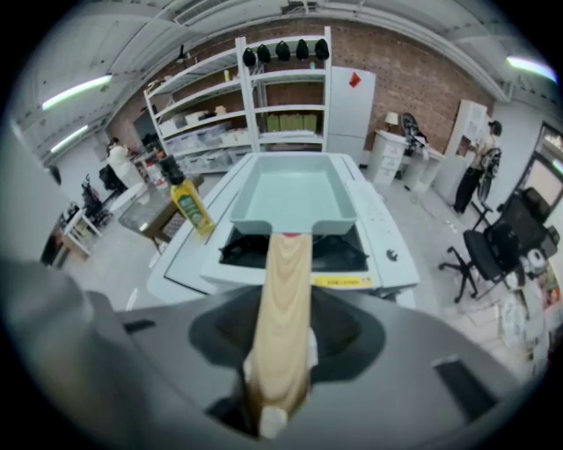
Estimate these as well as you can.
Tell me how far into the scene the surface at (214, 150) sits, measured from the camera. Answer in m. Roughly is fine.
Answer: 2.1 m
the bottle vs the surface at (349, 141), which is further away
Answer "can't see it" if you can't see it.
Answer: the surface at (349, 141)
Check the photo: how much farther is the surface at (403, 231) than the stove located at (387, 259), in m? Roughly is fine. Answer "can't see it" if you can't see it.
Answer: 1.1 m
